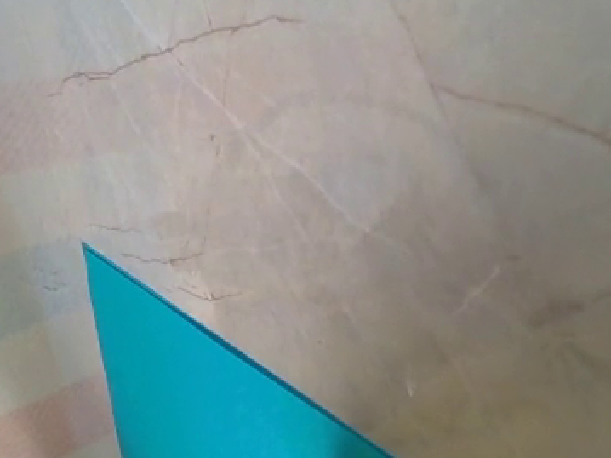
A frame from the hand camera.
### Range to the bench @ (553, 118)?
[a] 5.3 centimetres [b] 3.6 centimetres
a

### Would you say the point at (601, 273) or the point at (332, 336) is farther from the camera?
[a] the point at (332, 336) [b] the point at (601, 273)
a

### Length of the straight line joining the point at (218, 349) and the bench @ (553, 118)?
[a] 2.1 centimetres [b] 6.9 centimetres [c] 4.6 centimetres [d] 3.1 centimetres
b

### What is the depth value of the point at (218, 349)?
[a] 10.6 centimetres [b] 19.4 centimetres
a

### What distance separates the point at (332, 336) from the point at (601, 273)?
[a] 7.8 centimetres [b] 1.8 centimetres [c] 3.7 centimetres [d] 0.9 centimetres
c

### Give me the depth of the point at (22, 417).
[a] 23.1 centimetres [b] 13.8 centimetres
a

